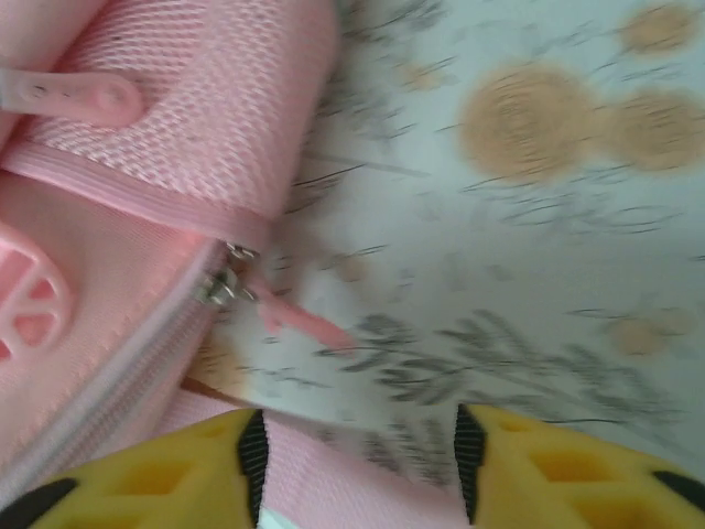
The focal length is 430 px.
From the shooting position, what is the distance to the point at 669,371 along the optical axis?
0.12 meters

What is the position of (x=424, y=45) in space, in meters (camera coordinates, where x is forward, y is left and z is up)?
(0.164, -0.026, 0.084)

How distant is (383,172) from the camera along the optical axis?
0.510ft

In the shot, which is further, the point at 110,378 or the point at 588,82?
the point at 588,82

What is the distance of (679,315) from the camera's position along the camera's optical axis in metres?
0.12

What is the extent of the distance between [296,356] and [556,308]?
0.280 feet

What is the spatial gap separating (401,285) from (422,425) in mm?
45

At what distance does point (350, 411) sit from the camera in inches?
5.45

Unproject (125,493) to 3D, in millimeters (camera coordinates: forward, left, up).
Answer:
(62, 34, -34)

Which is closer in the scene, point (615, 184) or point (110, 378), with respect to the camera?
point (110, 378)

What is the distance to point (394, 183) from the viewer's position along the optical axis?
0.504 ft

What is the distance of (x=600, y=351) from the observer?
128 millimetres

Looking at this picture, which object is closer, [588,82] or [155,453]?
[155,453]

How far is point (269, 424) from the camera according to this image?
0.469 feet

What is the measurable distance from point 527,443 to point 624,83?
0.13 m

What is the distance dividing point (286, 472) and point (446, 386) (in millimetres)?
58

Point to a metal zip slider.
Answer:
(220, 287)

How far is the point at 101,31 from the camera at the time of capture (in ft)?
0.40
